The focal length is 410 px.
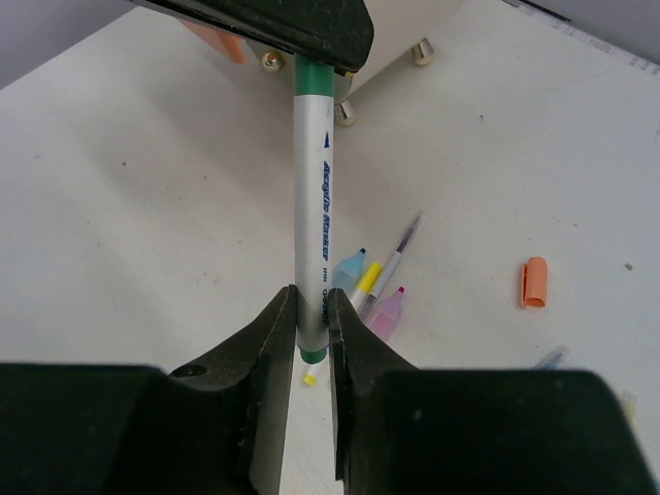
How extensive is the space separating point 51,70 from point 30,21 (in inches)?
2.95

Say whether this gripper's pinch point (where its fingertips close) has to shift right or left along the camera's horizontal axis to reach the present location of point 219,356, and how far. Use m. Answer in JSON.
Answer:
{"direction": "left", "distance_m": 0.017}

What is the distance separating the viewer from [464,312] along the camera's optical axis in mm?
352

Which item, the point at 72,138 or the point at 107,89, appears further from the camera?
the point at 107,89

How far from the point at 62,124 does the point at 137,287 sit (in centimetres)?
27.4

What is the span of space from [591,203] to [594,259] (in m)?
0.059

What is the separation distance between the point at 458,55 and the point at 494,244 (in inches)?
10.09

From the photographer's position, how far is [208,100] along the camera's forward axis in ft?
1.639

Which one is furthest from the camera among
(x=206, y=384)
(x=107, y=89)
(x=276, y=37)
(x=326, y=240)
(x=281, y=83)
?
(x=107, y=89)

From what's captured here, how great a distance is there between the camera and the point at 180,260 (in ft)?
1.334

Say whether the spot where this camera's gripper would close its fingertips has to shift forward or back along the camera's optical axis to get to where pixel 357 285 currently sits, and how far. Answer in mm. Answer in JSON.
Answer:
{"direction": "forward", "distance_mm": 217}

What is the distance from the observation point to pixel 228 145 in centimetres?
46.4

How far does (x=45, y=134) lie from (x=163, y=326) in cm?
32.7

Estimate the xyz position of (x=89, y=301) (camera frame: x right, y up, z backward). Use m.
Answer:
(-0.240, -0.048, -0.399)

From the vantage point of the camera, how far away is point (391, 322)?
346mm

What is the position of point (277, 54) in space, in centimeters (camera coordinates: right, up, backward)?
(-5.5, 21.0, -42.2)

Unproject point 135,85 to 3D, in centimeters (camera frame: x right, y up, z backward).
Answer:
(-25.6, 22.2, -52.7)

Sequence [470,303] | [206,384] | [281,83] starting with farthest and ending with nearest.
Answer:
[281,83], [470,303], [206,384]

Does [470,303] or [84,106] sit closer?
[470,303]

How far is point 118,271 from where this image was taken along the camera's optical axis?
0.409 m

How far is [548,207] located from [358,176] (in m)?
0.188

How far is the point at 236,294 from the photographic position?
38.4 cm

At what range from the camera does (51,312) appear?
0.398m

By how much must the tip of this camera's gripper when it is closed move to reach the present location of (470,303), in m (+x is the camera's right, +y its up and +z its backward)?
(0.130, -0.027, -0.206)

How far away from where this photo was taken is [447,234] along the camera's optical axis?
38.6 cm

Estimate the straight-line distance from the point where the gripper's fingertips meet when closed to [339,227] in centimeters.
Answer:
25.7

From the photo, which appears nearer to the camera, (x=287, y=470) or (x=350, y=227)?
(x=287, y=470)
